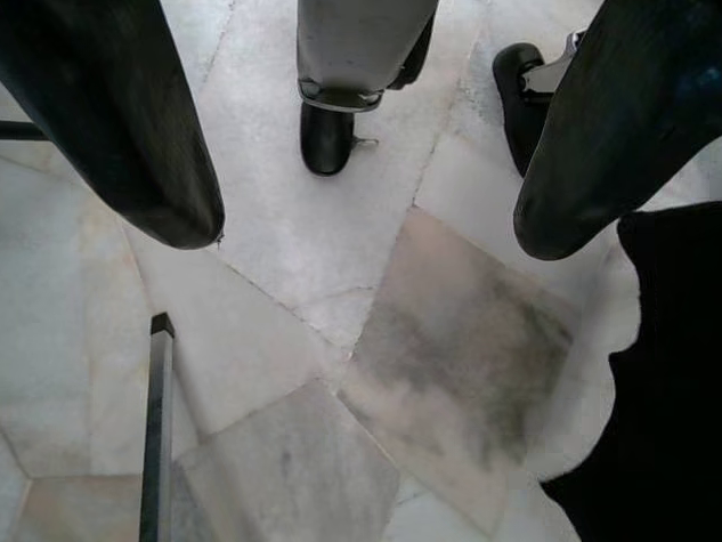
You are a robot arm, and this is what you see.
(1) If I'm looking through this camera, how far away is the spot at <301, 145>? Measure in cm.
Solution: approximately 56.1 cm
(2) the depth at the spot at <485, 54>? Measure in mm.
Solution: approximately 576 mm
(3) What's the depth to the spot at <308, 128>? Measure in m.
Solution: approximately 0.527 m
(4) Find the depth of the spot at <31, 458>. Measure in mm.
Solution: approximately 617 mm
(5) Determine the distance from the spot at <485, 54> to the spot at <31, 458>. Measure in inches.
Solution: approximately 31.1 in
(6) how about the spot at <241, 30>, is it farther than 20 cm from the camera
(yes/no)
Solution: yes
